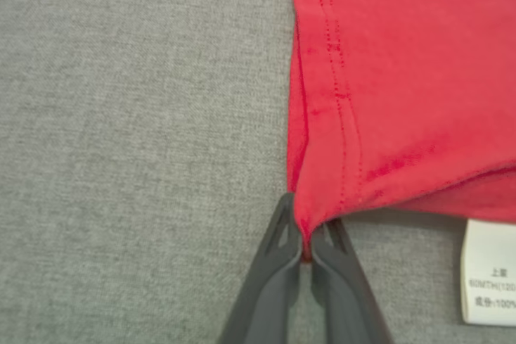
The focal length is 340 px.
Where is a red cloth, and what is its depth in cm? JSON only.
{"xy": [493, 106], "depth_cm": 13.7}
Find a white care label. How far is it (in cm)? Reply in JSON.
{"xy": [502, 245], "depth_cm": 10.8}
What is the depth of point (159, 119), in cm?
11.8
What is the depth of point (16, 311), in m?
0.088
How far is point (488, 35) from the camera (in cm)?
16.1
